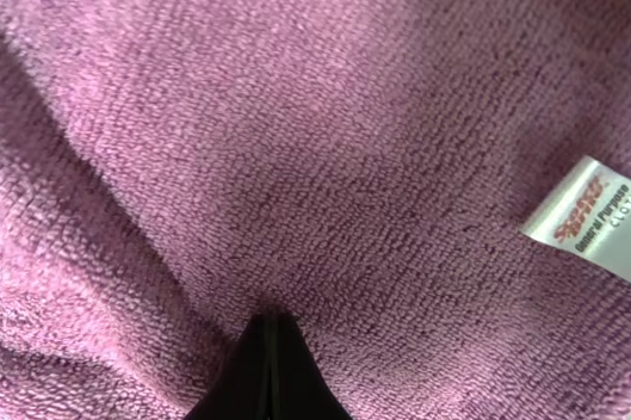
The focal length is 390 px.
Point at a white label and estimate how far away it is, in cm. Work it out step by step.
Pixel: (592, 217)
Opposite edges: (586, 259), (625, 176)
Size in the image = sqrt((625 - 586)^2 + (259 - 176)^2) = 92 px
Actual size ≈ 1.9 cm
Depth = focal length * actual size / size in the image = 390 * 1.9 / 92 = 8.1 cm
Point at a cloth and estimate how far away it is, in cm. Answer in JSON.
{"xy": [247, 147], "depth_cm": 8.1}
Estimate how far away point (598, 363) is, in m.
0.09
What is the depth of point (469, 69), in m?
0.08
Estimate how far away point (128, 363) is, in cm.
9.0
